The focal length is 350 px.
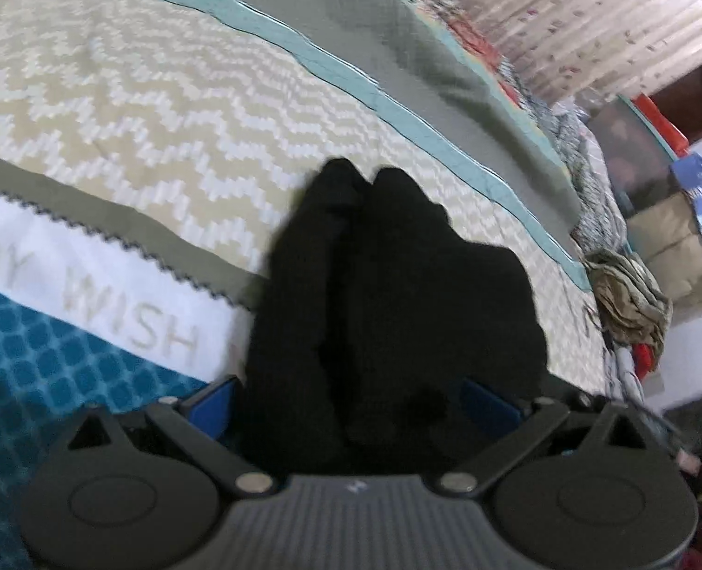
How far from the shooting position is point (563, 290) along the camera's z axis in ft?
1.708

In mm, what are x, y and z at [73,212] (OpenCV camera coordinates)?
(-116, -31, 107)

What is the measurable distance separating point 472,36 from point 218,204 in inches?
40.56

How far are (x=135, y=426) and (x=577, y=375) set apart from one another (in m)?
0.491

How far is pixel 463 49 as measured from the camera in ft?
1.710

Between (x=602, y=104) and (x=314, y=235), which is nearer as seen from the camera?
(x=314, y=235)

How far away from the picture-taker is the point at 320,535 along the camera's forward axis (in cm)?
4.4

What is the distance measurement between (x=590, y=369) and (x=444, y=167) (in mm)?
391

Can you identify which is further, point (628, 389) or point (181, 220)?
point (628, 389)

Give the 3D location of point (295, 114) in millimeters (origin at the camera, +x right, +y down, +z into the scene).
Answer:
(-43, -133, 244)

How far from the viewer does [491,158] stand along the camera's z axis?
545 millimetres

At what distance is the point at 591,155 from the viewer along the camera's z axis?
3.082 feet

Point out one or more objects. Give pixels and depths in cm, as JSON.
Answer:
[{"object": "crumpled beige cloth", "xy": [632, 296], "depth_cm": 57.5}, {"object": "patterned bedspread", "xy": [162, 119], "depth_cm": 15.6}]

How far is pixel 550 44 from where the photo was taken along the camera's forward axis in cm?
96.3

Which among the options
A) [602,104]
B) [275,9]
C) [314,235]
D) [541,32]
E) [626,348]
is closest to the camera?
[314,235]

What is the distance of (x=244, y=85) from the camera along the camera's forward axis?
0.715ft

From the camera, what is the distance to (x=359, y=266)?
14.9 centimetres

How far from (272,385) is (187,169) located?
0.381ft
